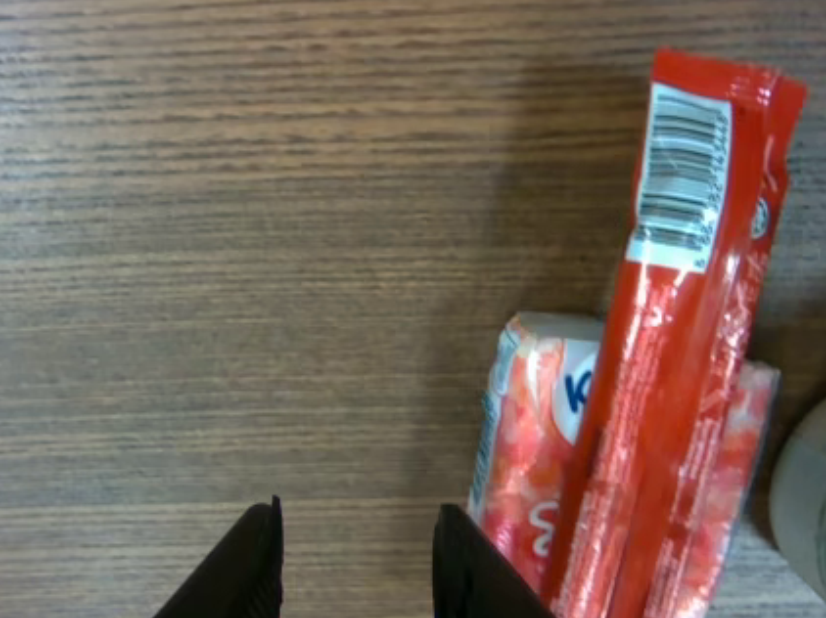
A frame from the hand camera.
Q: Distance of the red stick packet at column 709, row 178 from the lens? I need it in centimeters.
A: 11.2 centimetres.
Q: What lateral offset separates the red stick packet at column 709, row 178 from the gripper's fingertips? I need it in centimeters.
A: Right: 6.2 centimetres.
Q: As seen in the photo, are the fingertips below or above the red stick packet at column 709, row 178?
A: Below.
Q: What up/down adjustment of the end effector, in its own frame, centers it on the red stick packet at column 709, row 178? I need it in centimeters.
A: Up: 4.4 centimetres.
